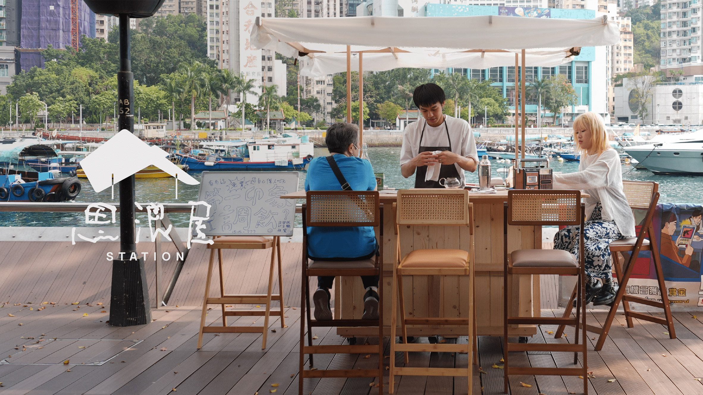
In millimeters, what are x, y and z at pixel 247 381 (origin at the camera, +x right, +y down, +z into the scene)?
(-499, 884, 2883)

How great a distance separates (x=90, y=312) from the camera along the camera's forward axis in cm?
429

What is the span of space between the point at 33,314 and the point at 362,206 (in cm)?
290

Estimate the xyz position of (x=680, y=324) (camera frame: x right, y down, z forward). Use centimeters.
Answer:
(207, 80, 377)

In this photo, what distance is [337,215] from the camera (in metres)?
2.66

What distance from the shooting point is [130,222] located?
393 centimetres

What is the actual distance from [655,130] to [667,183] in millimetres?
31324

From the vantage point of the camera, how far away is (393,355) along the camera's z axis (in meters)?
2.69

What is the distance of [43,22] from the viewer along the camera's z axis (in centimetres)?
6662

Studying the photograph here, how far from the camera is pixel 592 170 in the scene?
3.24 meters

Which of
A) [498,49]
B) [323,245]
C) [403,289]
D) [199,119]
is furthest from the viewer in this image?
[199,119]

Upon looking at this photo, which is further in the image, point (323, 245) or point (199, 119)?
point (199, 119)

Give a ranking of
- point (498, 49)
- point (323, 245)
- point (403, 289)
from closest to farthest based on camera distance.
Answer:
point (323, 245) < point (403, 289) < point (498, 49)

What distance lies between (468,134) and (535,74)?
80.2 m

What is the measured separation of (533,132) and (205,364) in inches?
2494

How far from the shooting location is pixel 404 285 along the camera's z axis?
3391 millimetres

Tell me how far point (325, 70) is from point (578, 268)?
10.2ft

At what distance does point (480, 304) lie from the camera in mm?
3336

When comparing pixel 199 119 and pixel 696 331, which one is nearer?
pixel 696 331

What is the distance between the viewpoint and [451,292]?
3363 millimetres

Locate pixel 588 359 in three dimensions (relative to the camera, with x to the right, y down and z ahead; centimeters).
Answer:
(125, 85, 315)

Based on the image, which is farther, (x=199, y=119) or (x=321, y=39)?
(x=199, y=119)

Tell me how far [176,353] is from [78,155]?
4943cm
